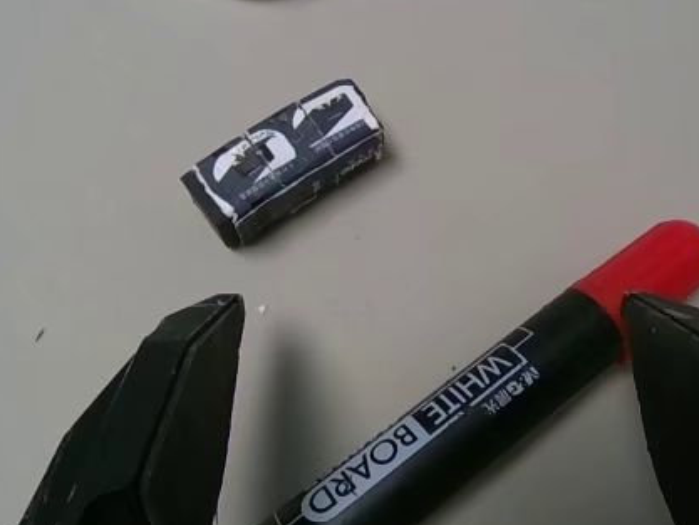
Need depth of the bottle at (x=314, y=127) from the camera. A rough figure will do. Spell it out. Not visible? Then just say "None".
None
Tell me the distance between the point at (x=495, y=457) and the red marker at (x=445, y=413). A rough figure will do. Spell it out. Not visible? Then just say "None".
fourteen millimetres
